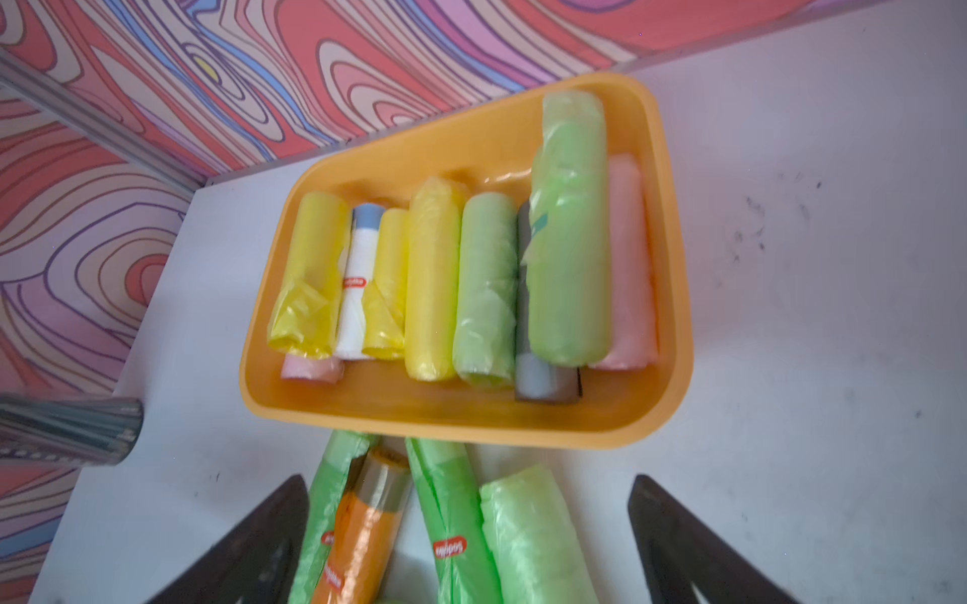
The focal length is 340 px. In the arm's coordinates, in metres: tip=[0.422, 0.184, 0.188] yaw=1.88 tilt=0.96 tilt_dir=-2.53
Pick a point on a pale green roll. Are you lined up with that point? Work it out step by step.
Pale green roll: at (488, 237)
Spot straight below the gripper: (554, 481)
Offset right in the image ≈ -0.031 m
Offset up in the image ≈ 0.163 m
Image right, in the arm's axes = (cos(yaw), sin(yaw)) = (cos(1.88), sin(1.88)) = (-0.304, 0.953)
Image up, in the arm's axes = (-sin(yaw), cos(yaw)) = (-0.953, -0.304)
Move = offset right × image right + offset up × image up = -0.031 × (-0.304, 0.953) + 0.163 × (-0.953, -0.304) = (-0.146, -0.079) m
Goal = tip + move = (0.422, 0.184) + (-0.146, -0.079) = (0.276, 0.105) m
Length of the move = √((-0.146)² + (-0.079)²) = 0.166 m
Lined up (within 0.02 m)? 0.166 ≥ 0.02, so no
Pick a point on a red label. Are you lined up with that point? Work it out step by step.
Red label: at (448, 548)
Spot straight below the gripper: (554, 481)
Offset right in the image ≈ -0.071 m
Offset up in the image ≈ -0.037 m
Image right, in the arm's axes = (cos(yaw), sin(yaw)) = (cos(1.88), sin(1.88)) = (-0.304, 0.953)
Image up, in the arm's axes = (-sin(yaw), cos(yaw)) = (-0.953, -0.304)
Move = offset right × image right + offset up × image up = -0.071 × (-0.304, 0.953) + (-0.037) × (-0.953, -0.304) = (0.057, -0.056) m
Goal = tip + move = (0.422, 0.184) + (0.057, -0.056) = (0.479, 0.128) m
Length of the move = √(0.057² + (-0.056)²) = 0.080 m
Lined up (within 0.02 m)? 0.080 ≥ 0.02, so no
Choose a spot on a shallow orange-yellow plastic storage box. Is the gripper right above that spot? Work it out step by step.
Shallow orange-yellow plastic storage box: at (478, 147)
Spot straight below the gripper: (554, 481)
Offset right in the image ≈ -0.041 m
Offset up in the image ≈ 0.264 m
Image right, in the arm's axes = (cos(yaw), sin(yaw)) = (cos(1.88), sin(1.88)) = (-0.304, 0.953)
Image up, in the arm's axes = (-sin(yaw), cos(yaw)) = (-0.953, -0.304)
Move = offset right × image right + offset up × image up = -0.041 × (-0.304, 0.953) + 0.264 × (-0.953, -0.304) = (-0.239, -0.119) m
Goal = tip + move = (0.422, 0.184) + (-0.239, -0.119) = (0.183, 0.065) m
Length of the move = √((-0.239)² + (-0.119)²) = 0.267 m
Lined up (within 0.02 m)? 0.267 ≥ 0.02, so no
